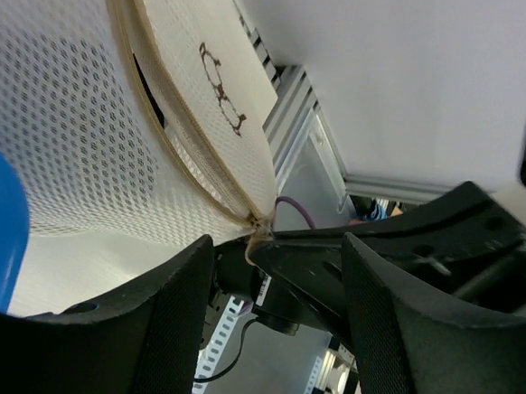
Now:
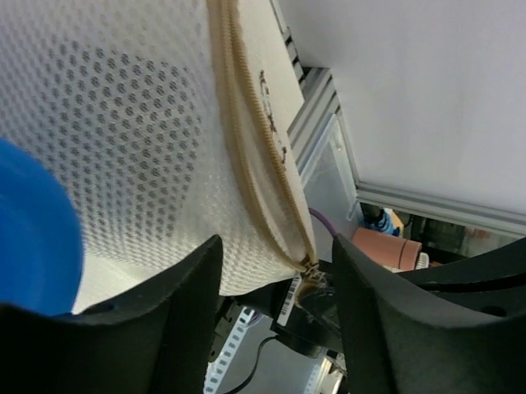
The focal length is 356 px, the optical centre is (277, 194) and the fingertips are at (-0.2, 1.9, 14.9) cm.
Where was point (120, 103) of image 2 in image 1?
[57, 85]
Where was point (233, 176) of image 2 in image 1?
[151, 135]
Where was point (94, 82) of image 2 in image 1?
[35, 69]
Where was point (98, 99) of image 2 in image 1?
[39, 83]
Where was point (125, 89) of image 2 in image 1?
[58, 72]
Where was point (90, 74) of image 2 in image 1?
[32, 62]
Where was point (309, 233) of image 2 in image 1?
[246, 189]
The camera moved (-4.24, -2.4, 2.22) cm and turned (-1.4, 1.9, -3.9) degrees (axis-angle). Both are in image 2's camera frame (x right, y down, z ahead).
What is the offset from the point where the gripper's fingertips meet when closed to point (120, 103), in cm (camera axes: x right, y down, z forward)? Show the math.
Same point in image 1: (57, 85)
Lens distortion: small
Without the rotation = (57, 85) rotated by (1.4, -1.9, 3.9) degrees = (47, 57)
Disparity in x = 47 − 120 = -73 px
Pixels from centre = 47 − 277 = -230 px
Depth = (focal length × move right − pixels from centre × move ahead) / disparity = (356 × (-4.24) − (-230) × 2.22) / (-73) = (-1509.44 − (-510.6)) / (-73) = -998.84 / (-73) = 13.7 cm
Right of the camera = (x − centre x) × depth / focal length = (120 − 277) × 13.7 / 356 = -6.0 cm
Down from the camera = (y − centre y) × depth / focal length = (103 − 194) × 13.7 / 356 = -3.5 cm
From the fingertips = (right, down, depth) − fingertips = (-6.0, -3.5, 13.7) − (-0.2, 1.9, 14.9) = (-5.8, -5.4, -1.2) cm
Is that point where the fingertips would close? no
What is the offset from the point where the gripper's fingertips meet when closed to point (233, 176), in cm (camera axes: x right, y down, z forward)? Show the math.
Same point in image 1: (151, 135)
Lens distortion: small
Without the rotation = (151, 135) rotated by (1.4, -1.9, 3.9) degrees = (142, 116)
Disparity in x = 142 − 233 = -91 px
Pixels from centre = 142 − 277 = -135 px
Depth = (focal length × move right − pixels from centre × move ahead) / disparity = (356 × (-4.24) − (-135) × 2.22) / (-91) = (-1509.44 − (-299.7)) / (-91) = -1209.74 / (-91) = 13.3 cm
Right of the camera = (x − centre x) × depth / focal length = (233 − 277) × 13.3 / 356 = -1.6 cm
Down from the camera = (y − centre y) × depth / focal length = (176 − 194) × 13.3 / 356 = -0.7 cm
From the fingertips = (right, down, depth) − fingertips = (-1.6, -0.7, 13.3) − (-0.2, 1.9, 14.9) = (-1.4, -2.6, -1.6) cm
Is that point where the fingertips would close? no
